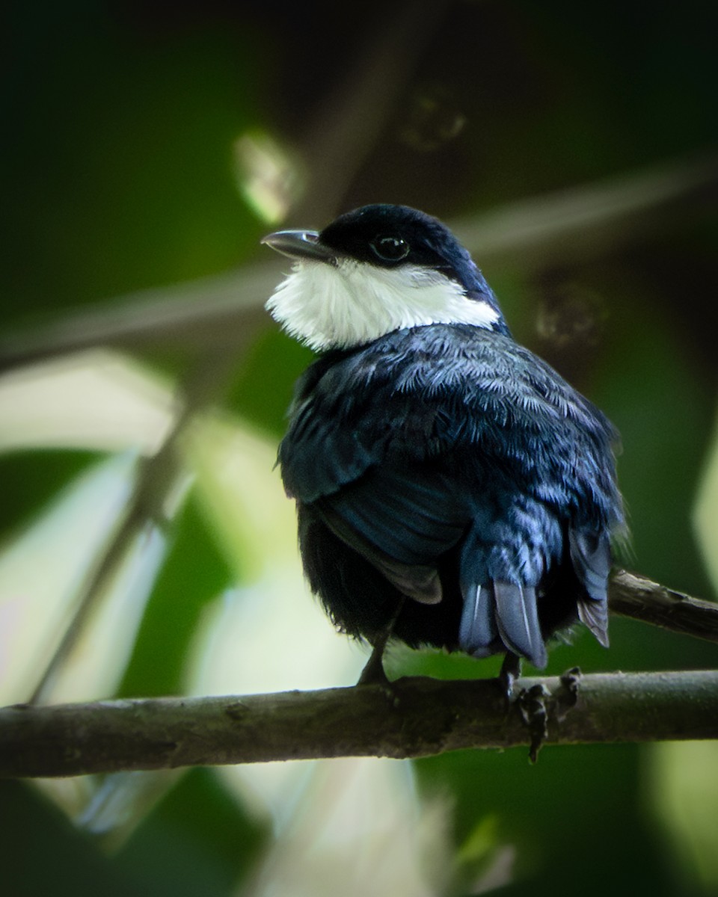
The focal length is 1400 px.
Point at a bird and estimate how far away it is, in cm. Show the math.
Location: (437, 451)
Endpoints: (336, 218), (534, 667)
Apparent size = sqrt((534 - 336)**2 + (667 - 218)**2) = 491 px
True size ~ 8.0 cm
Distance from the camera = focal length * true size / apparent size = 1400 * 8.0 / 491 = 22.8 cm
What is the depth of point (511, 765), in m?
0.28
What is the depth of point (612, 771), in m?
0.28
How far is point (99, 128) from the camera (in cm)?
29.2
